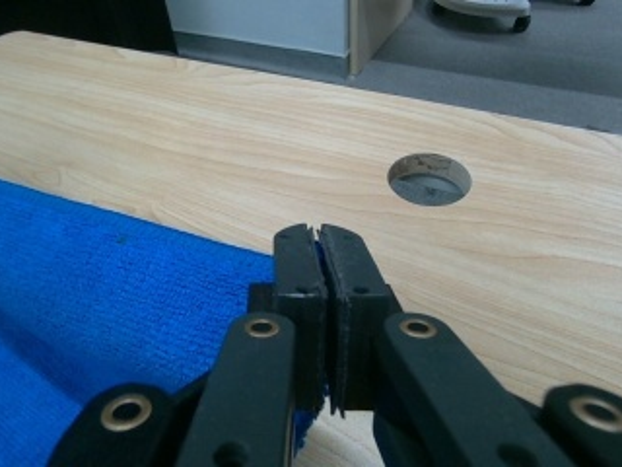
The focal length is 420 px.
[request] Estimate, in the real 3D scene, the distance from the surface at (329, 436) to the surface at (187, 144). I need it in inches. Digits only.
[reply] 9.0
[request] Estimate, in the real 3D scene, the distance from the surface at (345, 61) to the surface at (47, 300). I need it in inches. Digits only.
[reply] 57.6
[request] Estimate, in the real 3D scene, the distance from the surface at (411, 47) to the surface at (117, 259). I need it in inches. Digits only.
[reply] 66.1
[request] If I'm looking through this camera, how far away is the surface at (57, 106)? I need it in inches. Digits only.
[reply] 14.4
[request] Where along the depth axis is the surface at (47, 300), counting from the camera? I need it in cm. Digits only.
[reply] 15.4
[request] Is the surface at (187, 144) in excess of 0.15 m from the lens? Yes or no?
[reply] yes
